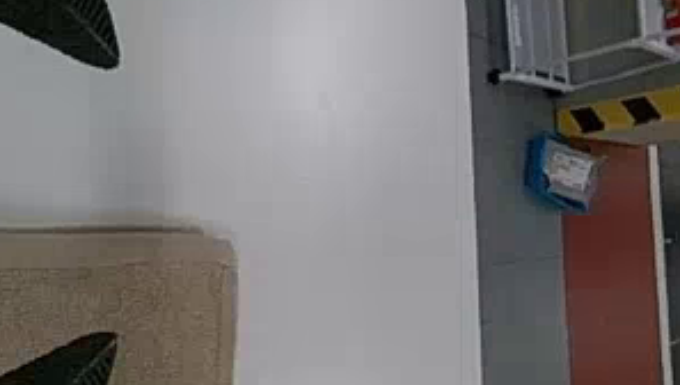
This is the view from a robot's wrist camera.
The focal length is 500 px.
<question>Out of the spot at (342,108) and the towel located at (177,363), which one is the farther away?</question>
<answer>the spot at (342,108)</answer>
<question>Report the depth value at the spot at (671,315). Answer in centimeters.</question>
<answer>259.5 centimeters</answer>
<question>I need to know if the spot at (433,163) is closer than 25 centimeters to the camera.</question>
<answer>no</answer>
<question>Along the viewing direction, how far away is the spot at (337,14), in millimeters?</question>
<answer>353 millimeters</answer>
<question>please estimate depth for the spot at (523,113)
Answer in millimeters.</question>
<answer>1907 millimeters</answer>
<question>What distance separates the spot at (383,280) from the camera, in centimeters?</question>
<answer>35.9 centimeters</answer>
